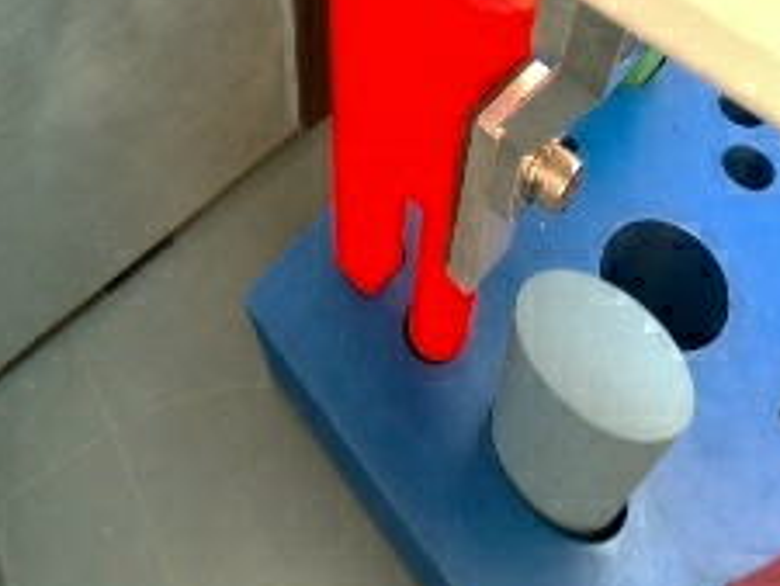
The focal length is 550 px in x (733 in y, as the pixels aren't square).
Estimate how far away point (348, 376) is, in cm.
18.6
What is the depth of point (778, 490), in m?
0.158
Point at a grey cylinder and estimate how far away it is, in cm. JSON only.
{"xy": [584, 397], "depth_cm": 12.3}
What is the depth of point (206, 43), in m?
0.278
